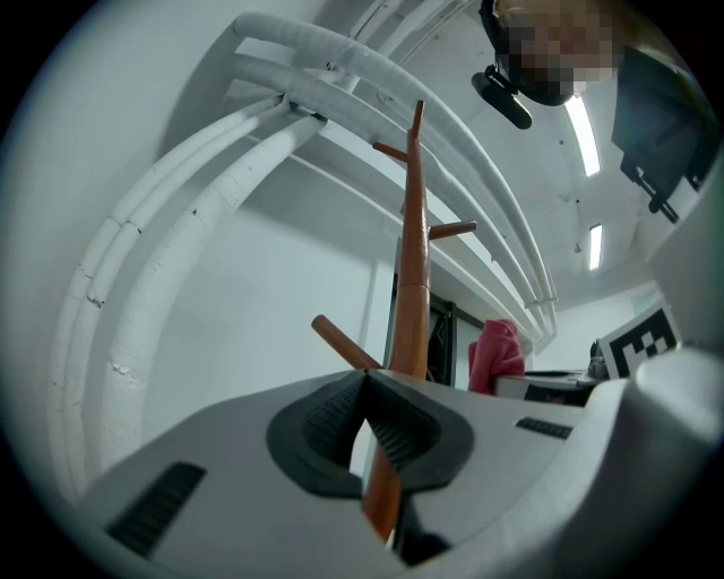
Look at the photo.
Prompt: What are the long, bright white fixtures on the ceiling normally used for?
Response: Lighting the room

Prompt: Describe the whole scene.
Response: A wide fisheye view looks up from a gripper with dark jaws towards a brown wooden stand with short pegs. White pipes run along the pale walls and ceiling of the room, and long lights shine overhead. To the right are a pinkish-red cloth-like item, a black-and-white square marker and part of a person whose face is blurred.

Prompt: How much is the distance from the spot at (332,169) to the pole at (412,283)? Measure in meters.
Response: 0.843 metres

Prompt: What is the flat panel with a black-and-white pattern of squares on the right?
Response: A fiducial marker

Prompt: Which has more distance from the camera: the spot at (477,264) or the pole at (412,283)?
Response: The spot at (477,264)

